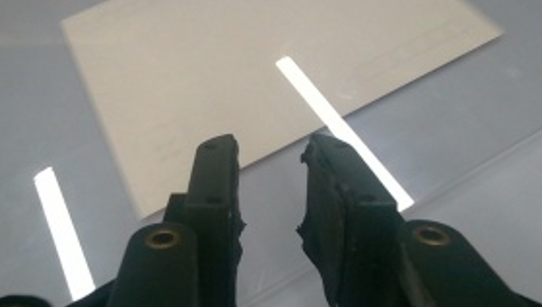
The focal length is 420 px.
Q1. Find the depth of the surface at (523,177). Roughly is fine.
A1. 7 inches

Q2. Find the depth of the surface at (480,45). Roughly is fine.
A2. 8 inches

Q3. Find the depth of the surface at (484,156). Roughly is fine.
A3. 7 inches

